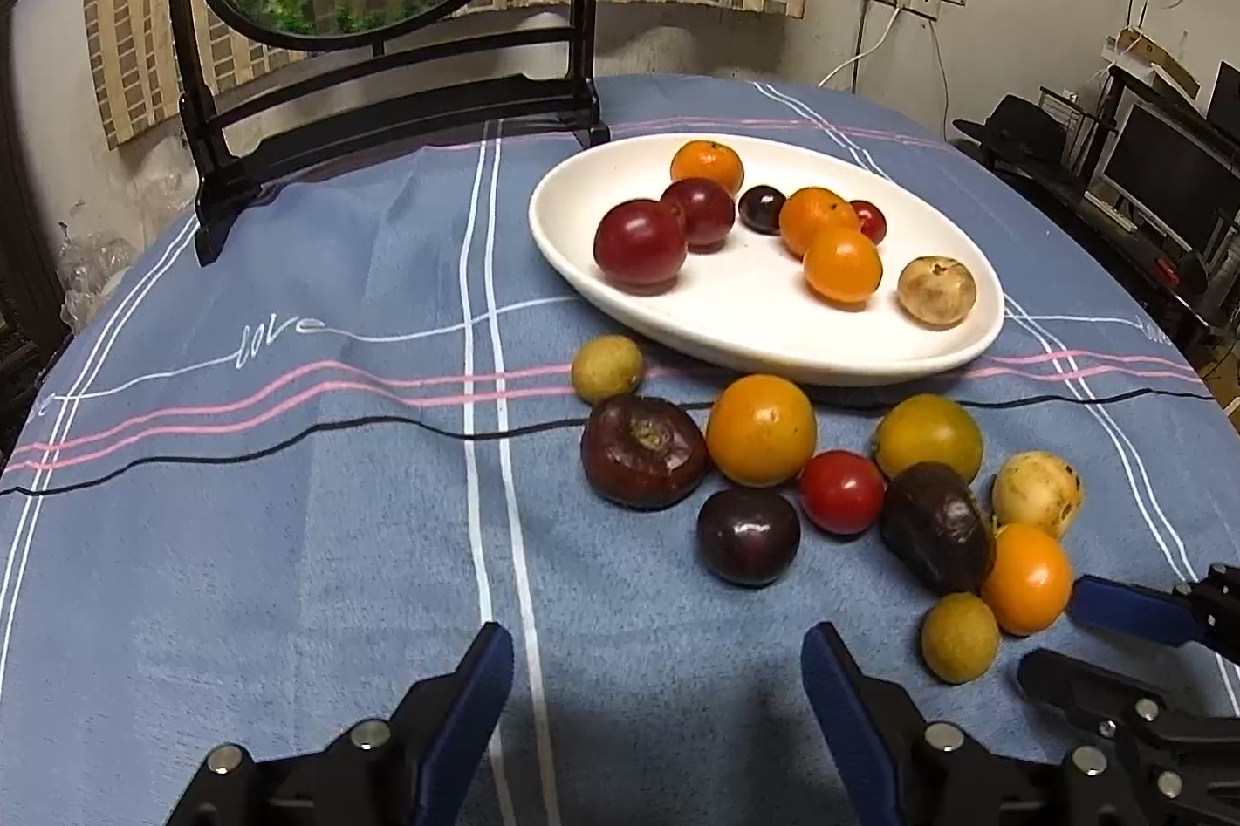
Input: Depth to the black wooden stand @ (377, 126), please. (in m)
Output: 0.329
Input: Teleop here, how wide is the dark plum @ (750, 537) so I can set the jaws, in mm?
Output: 31
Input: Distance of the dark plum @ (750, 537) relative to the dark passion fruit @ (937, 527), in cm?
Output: 5.5
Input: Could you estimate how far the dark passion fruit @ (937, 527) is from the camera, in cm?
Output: 13.6
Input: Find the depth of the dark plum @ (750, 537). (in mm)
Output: 151
